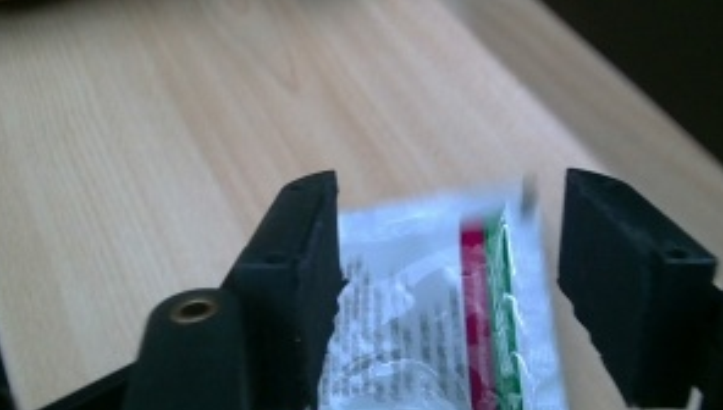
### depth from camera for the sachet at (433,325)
6.3 in

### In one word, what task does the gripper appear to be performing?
Grasping

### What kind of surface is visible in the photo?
The surface is a light-coloured tabletop with a wood-grain pattern.

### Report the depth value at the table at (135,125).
8.2 in

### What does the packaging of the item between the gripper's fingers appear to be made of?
The packaging appears to be made of thin, shiny plastic film.

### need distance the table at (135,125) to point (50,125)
1.4 in

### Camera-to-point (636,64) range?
7.1 in

